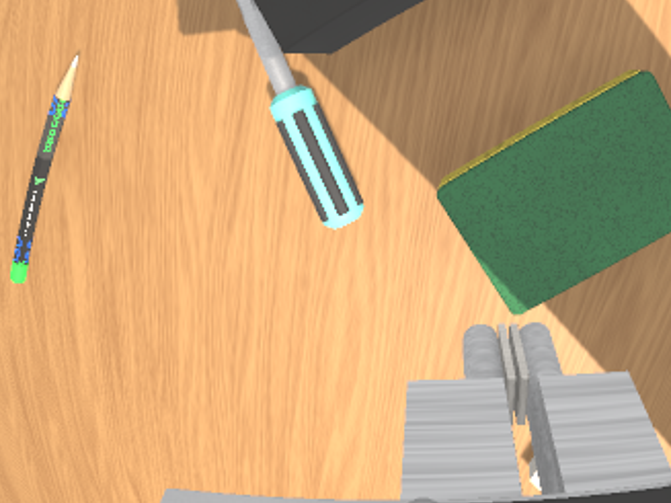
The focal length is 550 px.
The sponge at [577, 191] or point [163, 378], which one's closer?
the sponge at [577, 191]
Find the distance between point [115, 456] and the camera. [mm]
348 mm
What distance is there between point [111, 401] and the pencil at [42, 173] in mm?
147 mm
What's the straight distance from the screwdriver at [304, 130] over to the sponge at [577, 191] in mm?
110 mm
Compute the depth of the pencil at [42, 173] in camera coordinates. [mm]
274 mm
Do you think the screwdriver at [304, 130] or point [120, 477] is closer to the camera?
the screwdriver at [304, 130]
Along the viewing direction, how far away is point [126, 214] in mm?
277 mm
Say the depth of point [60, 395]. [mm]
342 mm
